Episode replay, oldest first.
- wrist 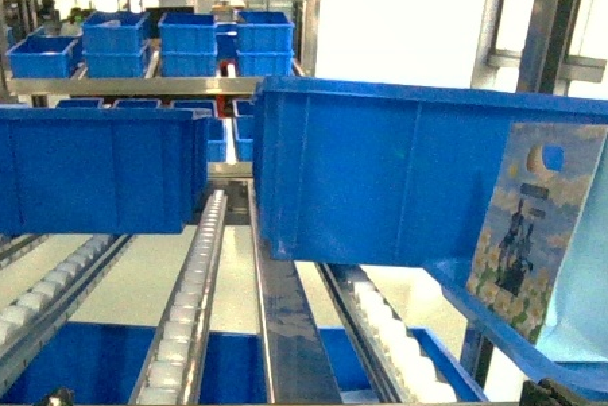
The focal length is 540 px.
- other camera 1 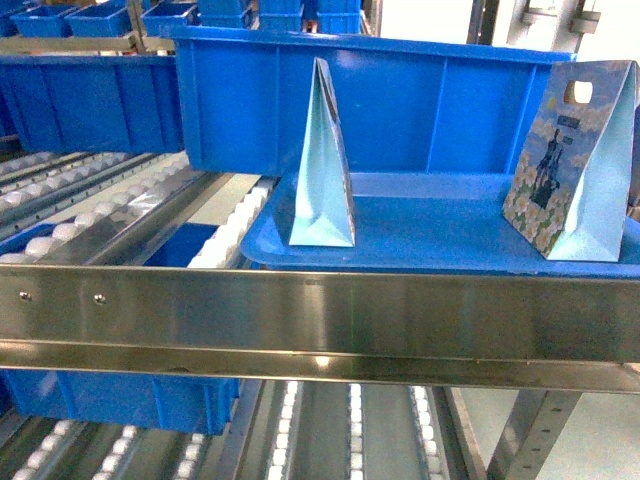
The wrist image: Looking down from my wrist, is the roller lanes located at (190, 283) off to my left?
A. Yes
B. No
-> A
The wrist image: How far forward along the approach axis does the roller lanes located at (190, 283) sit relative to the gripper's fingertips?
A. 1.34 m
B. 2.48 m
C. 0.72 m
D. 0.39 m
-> D
